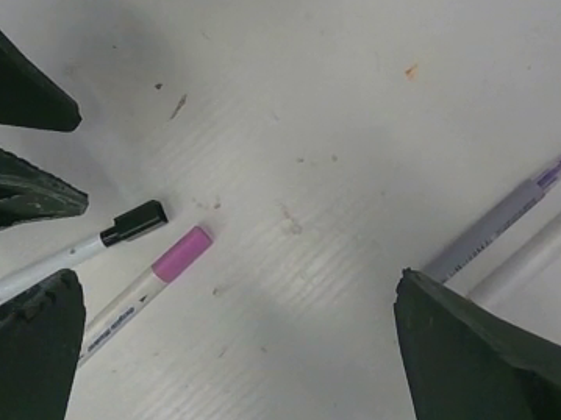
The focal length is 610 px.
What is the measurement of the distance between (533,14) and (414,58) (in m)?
0.059

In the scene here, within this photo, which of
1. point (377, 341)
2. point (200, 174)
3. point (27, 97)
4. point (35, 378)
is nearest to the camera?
point (35, 378)

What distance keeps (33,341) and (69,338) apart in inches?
0.92

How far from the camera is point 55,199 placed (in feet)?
0.808

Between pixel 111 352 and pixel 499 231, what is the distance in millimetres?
198

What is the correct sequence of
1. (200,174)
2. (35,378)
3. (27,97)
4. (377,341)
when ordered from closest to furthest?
(35,378) → (27,97) → (377,341) → (200,174)

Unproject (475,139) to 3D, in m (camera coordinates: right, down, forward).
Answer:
(0.092, -0.033, 0.294)

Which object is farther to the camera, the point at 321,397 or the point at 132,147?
the point at 132,147

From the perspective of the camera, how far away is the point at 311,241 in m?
0.298

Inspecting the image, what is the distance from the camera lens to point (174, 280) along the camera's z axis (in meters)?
0.305

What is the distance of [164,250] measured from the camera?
30.8 cm

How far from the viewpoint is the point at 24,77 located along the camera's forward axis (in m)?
0.250

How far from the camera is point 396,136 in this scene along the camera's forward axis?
0.299 meters

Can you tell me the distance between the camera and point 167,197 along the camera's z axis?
0.312 metres

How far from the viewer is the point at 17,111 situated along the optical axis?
26.8 cm

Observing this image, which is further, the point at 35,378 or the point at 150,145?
the point at 150,145

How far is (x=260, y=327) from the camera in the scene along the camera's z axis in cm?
29.6

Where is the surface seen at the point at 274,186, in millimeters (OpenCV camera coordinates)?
(-3, -12, 304)

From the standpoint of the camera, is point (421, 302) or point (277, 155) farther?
point (277, 155)

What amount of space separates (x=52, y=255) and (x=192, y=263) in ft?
0.255

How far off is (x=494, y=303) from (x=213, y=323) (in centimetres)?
13.2

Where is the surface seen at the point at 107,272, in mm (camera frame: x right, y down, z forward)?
(-90, 32, 310)

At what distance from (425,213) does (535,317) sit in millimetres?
67
